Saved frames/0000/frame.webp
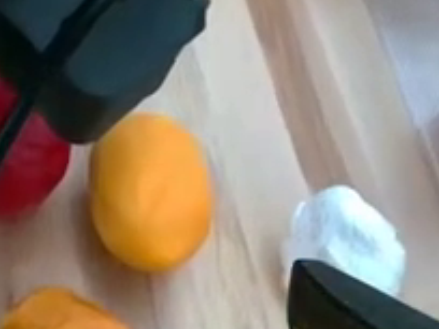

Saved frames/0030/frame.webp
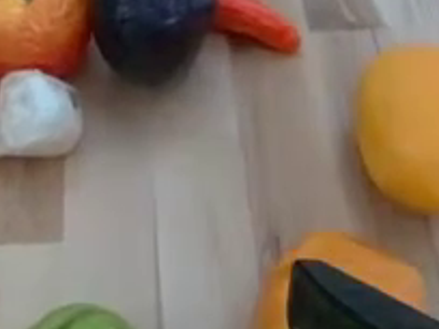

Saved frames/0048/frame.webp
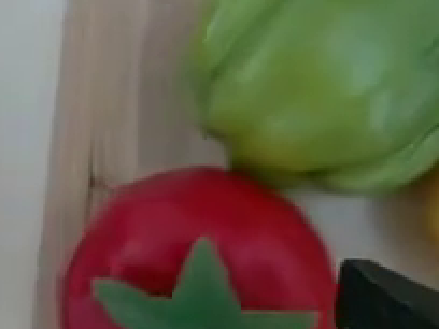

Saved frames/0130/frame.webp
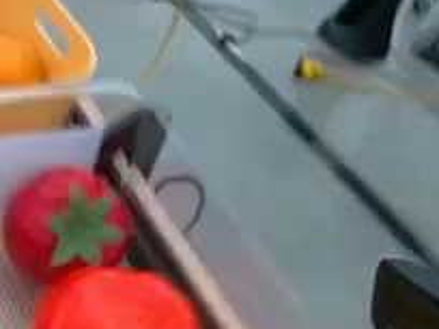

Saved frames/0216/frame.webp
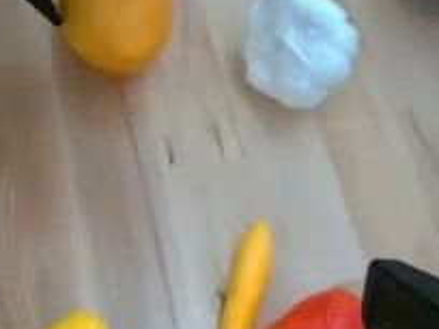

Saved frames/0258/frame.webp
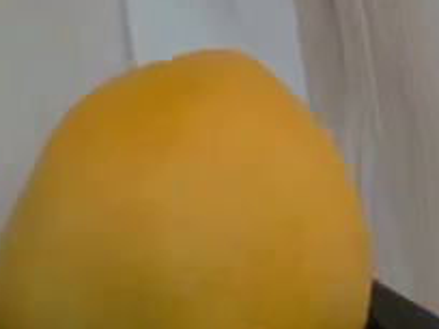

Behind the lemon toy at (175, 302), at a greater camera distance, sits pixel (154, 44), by 0.103 m.
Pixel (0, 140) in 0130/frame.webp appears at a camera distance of 0.350 m.
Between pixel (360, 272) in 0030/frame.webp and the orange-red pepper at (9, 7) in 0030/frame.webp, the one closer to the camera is pixel (360, 272) in 0030/frame.webp.
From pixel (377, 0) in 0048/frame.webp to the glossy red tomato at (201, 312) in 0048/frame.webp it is 0.073 m.
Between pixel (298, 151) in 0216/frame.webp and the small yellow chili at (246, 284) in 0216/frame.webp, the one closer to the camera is the small yellow chili at (246, 284) in 0216/frame.webp.
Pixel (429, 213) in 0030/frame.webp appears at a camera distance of 0.343 m.
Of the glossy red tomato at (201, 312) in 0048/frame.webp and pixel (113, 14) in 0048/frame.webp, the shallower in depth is the glossy red tomato at (201, 312) in 0048/frame.webp.
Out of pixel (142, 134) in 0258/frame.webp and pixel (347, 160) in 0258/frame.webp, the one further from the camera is pixel (347, 160) in 0258/frame.webp.
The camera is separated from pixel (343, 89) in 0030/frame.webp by 0.374 m.
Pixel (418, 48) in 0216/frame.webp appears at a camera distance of 0.421 m.
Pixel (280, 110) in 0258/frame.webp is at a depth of 0.096 m.
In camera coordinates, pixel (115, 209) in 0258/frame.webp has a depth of 0.080 m.
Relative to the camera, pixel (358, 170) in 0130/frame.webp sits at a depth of 2.107 m.
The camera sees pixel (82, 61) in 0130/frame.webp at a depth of 0.438 m.
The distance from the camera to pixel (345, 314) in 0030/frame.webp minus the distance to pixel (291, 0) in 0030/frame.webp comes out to -0.312 m.
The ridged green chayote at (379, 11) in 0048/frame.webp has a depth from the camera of 0.152 m.
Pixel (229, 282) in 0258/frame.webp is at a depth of 0.080 m.
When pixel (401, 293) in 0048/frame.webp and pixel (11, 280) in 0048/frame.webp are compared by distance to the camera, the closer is pixel (401, 293) in 0048/frame.webp.
